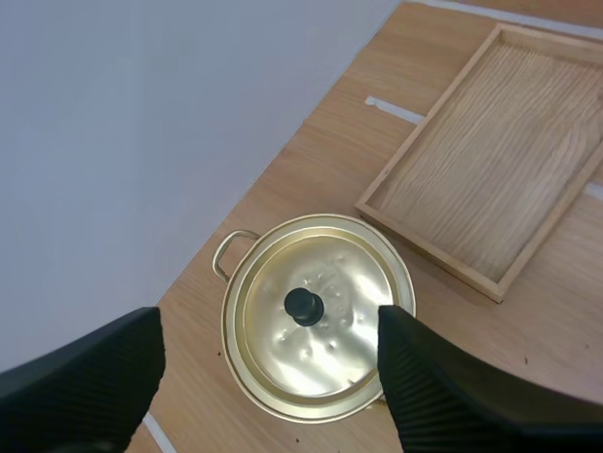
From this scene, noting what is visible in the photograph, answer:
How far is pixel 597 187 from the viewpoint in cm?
32.6

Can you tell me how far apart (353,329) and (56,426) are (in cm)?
23.7

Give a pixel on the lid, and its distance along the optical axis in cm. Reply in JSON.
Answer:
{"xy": [331, 317], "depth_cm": 29.9}

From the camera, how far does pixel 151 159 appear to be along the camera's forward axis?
1.200 feet

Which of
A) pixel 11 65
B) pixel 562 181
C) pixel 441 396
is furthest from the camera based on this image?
pixel 562 181

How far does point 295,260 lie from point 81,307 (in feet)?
0.78

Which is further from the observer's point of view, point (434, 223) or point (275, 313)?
point (434, 223)

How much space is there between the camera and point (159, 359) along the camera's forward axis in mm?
116

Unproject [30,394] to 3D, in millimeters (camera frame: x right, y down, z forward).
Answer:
(-48, 30, 68)

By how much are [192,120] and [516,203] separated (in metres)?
0.32

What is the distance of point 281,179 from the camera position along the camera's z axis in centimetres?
47.0

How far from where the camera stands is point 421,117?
42.5cm

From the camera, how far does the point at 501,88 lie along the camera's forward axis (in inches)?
15.39

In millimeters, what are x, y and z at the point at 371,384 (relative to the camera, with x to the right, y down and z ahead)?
(50, 114, 271)

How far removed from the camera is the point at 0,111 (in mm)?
263

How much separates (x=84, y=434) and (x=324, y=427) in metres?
0.30

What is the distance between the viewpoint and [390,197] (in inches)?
15.47

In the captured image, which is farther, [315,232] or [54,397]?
[315,232]
